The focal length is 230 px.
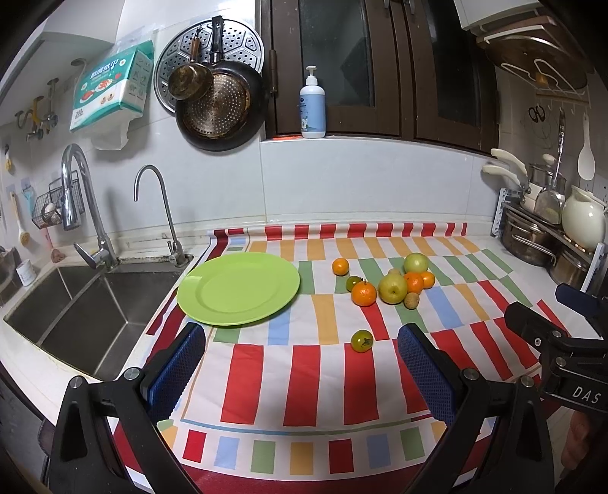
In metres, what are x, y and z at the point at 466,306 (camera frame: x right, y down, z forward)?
(0.290, 0.085, 0.332)

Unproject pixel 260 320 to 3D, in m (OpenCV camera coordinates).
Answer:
(-0.063, 0.093, 0.342)

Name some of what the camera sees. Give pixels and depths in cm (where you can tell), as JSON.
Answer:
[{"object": "yellow-green apple", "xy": [392, 288], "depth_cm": 34.3}, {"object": "soap bottle", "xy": [312, 104], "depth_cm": 45.7}, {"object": "green plate", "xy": [213, 307], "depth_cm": 35.9}, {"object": "steel sink", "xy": [76, 307]}]

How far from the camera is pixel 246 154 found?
51.0cm

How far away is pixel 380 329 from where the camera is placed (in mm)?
314

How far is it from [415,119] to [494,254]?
1.403ft

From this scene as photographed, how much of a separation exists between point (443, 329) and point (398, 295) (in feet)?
0.303

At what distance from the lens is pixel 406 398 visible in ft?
0.694

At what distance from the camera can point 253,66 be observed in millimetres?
394

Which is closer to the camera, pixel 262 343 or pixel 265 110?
pixel 262 343

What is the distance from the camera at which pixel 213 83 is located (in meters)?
0.377

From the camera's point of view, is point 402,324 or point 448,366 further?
point 402,324

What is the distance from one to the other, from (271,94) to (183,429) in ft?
2.250

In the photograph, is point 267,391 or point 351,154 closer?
point 267,391

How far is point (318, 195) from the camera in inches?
22.17

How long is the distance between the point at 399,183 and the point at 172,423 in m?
0.658

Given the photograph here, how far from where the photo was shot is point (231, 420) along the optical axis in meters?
0.201

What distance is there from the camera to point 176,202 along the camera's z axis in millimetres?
562
